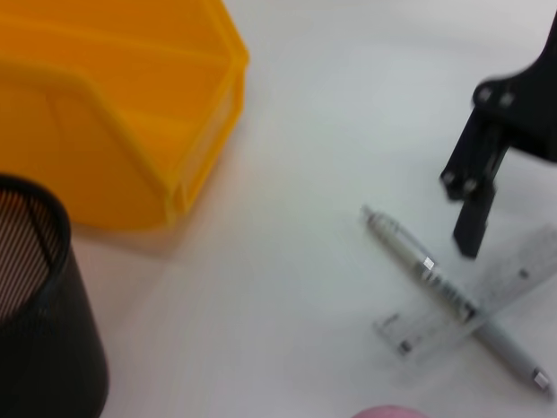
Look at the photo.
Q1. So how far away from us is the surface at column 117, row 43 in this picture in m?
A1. 0.38 m

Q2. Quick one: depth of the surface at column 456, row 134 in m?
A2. 0.42 m

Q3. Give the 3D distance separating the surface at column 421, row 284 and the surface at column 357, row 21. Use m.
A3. 0.31 m

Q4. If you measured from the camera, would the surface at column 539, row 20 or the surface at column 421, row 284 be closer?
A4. the surface at column 421, row 284

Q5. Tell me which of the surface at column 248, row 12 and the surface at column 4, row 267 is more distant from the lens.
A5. the surface at column 248, row 12

